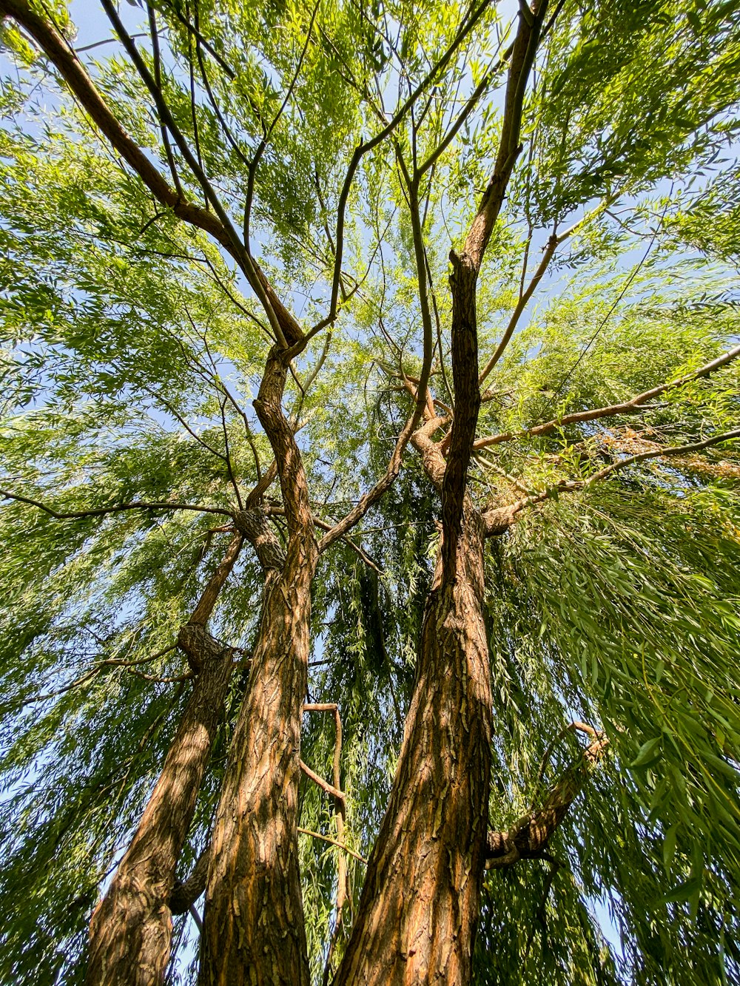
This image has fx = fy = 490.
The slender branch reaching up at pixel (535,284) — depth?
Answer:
317.9 cm.
